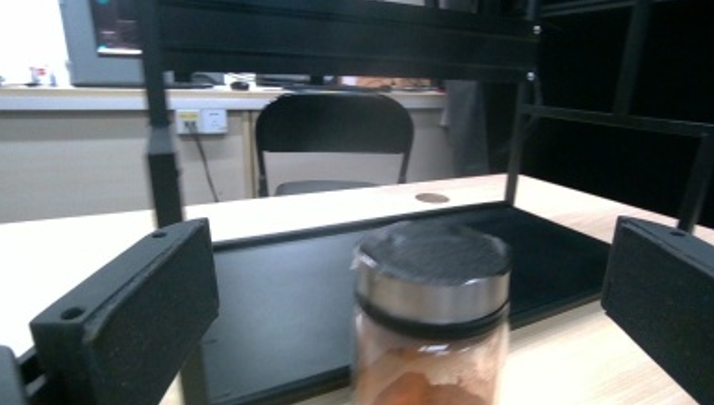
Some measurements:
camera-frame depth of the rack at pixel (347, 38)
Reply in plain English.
From the lens, the rack at pixel (347, 38) is about 0.32 meters away.
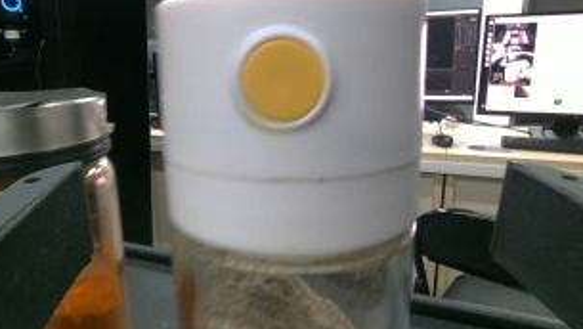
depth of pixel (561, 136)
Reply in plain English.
From the lens, pixel (561, 136) is about 1.53 meters away.
